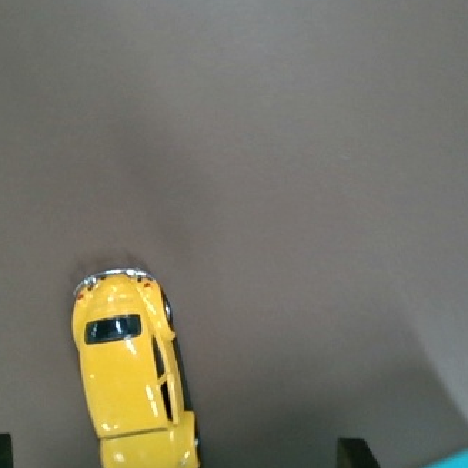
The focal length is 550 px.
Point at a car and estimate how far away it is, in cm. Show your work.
Position in the image: (124, 338)
Edges: (84, 388), (182, 366)
Size in the image = sqrt((182 - 84)^2 + (388 - 366)^2) = 100 px
Actual size: about 4.4 cm
Distance from the camera = focal length * actual size / size in the image = 550 * 4.4 / 100 = 24.2 cm
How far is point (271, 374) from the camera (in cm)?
27.0
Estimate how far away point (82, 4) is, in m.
0.254
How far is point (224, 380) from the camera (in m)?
0.272
